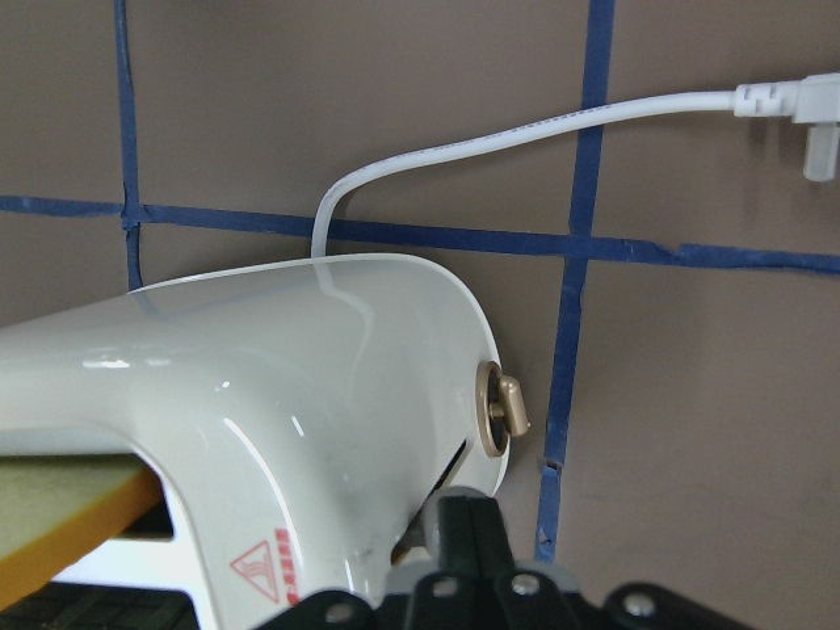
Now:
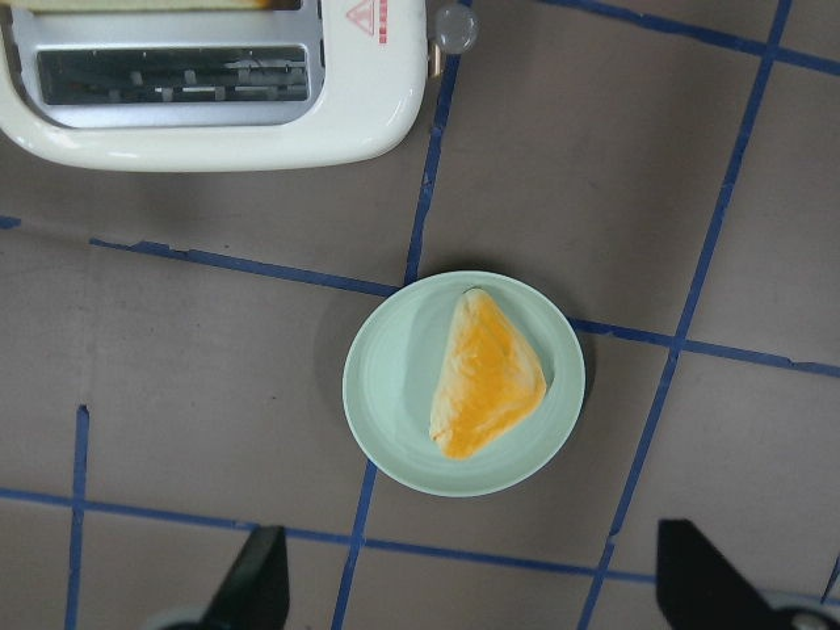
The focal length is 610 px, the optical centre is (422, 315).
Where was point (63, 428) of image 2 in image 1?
out of view
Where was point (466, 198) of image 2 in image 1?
[610, 565]
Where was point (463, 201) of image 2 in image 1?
[606, 569]
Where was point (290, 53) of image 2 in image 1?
[172, 597]
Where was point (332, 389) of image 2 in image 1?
out of view
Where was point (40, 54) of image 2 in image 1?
out of view
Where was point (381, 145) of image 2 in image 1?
out of view
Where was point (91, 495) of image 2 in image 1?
out of view
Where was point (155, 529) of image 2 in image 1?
out of view
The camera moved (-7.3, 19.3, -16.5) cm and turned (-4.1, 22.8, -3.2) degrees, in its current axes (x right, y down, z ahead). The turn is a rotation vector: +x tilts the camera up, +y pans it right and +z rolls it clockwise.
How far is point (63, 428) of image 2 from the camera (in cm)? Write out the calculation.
Match in image 1: out of view, so can't triangulate
Estimated depth ~ 51.4 cm
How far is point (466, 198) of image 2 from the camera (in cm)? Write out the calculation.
Match in image 1: (610, 565)
Lens distortion: small
Corrected for the turn = (610, 565) rotated by (4.1, -22.8, 3.2) degrees = (348, 510)
Shift in y = 510 - 198 = 312 px
Pixels from centre = 510 - 315 = 195 px
Depth = (focal length * move down - pixels from centre * move ahead) / shift = (610 * 19.3 - 195 * (-16.5)) / 312 = (11773 - (-3217.5)) / 312 = 14990.5 / 312 = 48.0 cm
